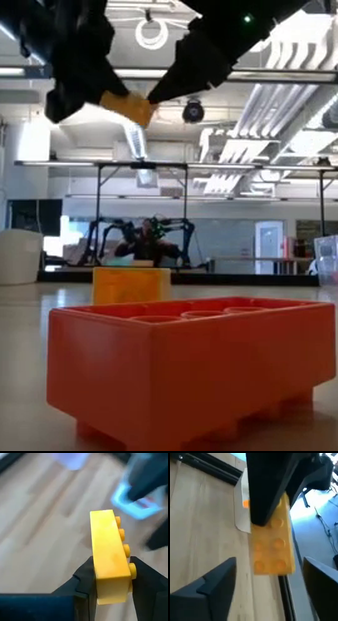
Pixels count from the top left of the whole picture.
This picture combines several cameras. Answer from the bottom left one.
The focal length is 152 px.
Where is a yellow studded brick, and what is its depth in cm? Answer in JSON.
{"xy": [108, 546], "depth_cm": 9.9}
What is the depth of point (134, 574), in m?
0.085
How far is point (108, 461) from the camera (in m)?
0.538
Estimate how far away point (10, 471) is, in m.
0.362
